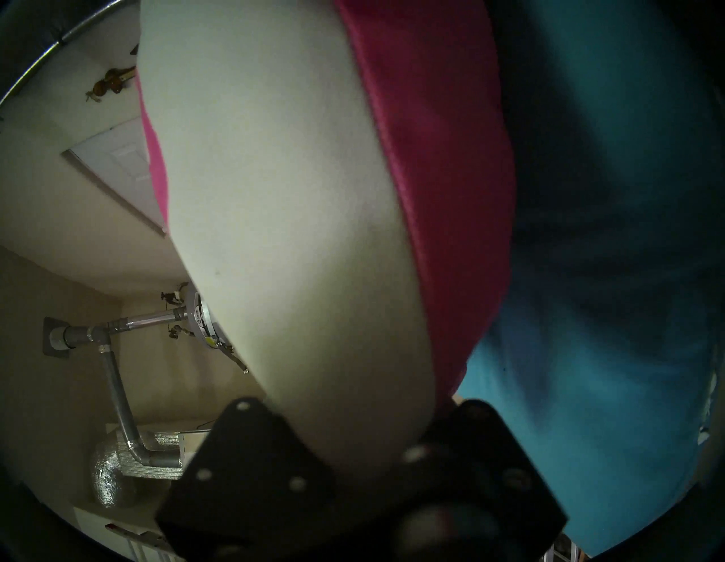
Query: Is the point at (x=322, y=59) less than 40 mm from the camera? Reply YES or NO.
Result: NO
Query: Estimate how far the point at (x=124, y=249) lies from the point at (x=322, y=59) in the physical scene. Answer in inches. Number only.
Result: 88.2
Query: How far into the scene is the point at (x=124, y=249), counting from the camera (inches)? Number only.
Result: 64.6
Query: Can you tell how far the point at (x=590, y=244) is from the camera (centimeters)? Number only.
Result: 8.9
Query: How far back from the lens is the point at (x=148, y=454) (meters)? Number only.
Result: 1.460
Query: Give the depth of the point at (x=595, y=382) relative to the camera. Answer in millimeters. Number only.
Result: 92
